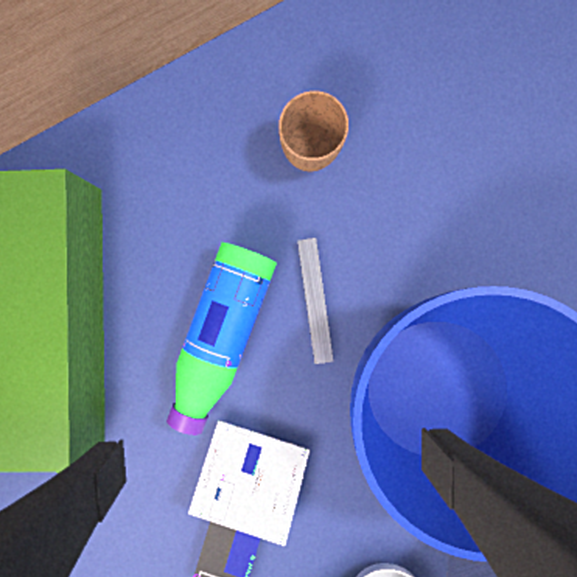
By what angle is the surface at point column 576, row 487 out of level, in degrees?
84
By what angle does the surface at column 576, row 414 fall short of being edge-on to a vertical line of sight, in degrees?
11
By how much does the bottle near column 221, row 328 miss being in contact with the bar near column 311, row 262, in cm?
2.2
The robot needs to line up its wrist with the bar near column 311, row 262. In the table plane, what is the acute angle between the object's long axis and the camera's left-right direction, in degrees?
82
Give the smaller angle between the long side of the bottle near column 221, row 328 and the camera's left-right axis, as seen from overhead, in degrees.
69
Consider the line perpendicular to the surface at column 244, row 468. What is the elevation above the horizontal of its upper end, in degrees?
73
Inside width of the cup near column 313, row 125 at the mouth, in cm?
4.7
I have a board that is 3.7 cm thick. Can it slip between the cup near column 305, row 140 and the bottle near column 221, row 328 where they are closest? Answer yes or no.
yes
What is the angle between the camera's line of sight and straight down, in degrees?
1
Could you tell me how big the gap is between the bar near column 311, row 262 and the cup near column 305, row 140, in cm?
5.3
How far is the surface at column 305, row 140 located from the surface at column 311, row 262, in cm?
10.1
